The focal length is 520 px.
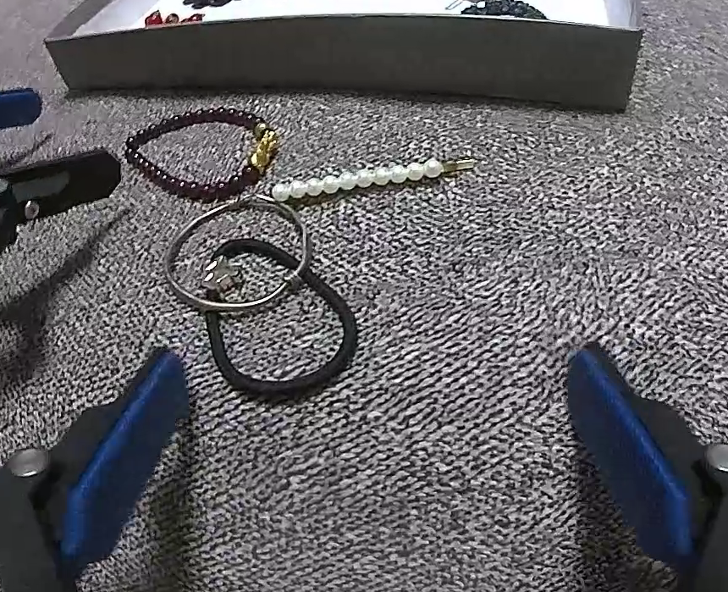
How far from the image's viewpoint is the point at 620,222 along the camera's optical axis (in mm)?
146

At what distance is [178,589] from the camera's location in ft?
0.361

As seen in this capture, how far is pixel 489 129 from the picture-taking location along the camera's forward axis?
0.178m

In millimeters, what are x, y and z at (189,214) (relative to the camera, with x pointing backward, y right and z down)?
(-178, -63, -28)

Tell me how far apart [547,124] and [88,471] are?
17.7 cm

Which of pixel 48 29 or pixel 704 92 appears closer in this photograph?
pixel 704 92

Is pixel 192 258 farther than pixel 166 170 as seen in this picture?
No

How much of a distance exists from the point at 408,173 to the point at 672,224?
3.46 inches

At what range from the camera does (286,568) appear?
0.365ft

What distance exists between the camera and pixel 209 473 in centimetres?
12.4

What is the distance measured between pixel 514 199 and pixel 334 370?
3.09 inches

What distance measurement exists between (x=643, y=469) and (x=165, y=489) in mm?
110

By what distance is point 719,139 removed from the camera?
159 millimetres

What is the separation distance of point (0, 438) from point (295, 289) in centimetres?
11.0

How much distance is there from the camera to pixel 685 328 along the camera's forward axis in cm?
12.2

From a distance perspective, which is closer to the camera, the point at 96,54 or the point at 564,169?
the point at 564,169

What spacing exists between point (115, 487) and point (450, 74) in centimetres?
17.6

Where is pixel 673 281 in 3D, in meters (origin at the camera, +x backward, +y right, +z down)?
(-0.130, 0.088, -0.001)

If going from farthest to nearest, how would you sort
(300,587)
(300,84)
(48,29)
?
(48,29)
(300,84)
(300,587)

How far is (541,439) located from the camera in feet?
0.381

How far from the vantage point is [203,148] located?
19.8 centimetres

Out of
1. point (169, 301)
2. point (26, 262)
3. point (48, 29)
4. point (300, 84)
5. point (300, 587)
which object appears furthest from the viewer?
point (48, 29)

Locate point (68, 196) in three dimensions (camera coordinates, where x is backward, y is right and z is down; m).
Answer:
(-0.148, -0.096, -0.029)
